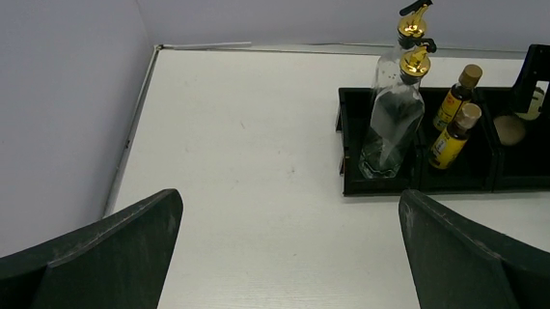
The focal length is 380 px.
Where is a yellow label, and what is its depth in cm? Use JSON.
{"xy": [447, 147], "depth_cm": 59.2}
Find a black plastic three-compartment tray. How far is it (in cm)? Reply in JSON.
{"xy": [535, 165], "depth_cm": 66.0}
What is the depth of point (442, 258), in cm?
10.5
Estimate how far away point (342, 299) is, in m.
0.54
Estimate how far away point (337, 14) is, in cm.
77.0
